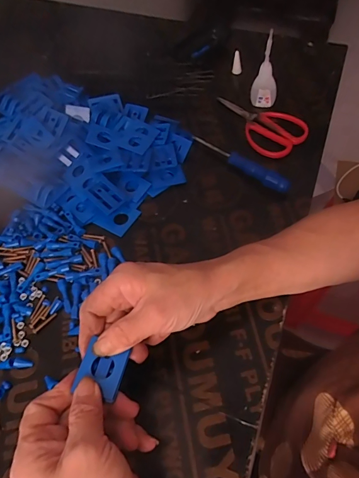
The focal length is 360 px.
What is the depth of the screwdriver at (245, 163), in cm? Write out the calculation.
Edge pixels: (193, 140), (290, 187)
Real span across the view ≈ 13.7 cm
Apparent span = √((290 - 193)² + (187 - 140)²) = 108 px
Depth = focal length × real span / apparent span = 360 × 13.7 / 108 = 45.7 cm
